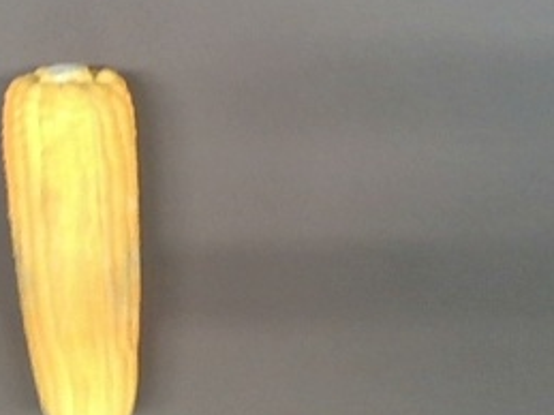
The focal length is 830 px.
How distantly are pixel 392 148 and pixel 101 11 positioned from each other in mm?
135

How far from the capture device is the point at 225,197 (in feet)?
1.173

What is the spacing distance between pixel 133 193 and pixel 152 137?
1.47 inches

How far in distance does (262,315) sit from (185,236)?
51 mm

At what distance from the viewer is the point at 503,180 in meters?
0.376

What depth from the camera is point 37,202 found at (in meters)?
0.296

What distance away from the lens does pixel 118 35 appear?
12.97 inches

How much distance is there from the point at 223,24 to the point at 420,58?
0.083 metres

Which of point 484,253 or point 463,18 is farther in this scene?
point 484,253

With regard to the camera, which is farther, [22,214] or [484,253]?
[484,253]

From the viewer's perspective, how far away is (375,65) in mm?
352

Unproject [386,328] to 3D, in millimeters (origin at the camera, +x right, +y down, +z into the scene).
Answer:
(47, 54, 388)

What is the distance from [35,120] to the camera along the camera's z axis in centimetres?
28.9

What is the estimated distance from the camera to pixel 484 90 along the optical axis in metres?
0.363

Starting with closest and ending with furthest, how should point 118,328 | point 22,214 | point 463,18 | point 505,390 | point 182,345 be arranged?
point 22,214
point 118,328
point 463,18
point 182,345
point 505,390

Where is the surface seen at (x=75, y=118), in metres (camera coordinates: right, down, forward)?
(-0.072, -0.032, 0.291)

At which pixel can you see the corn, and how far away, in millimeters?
(73, 257), 304 millimeters

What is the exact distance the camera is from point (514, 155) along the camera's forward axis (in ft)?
1.227
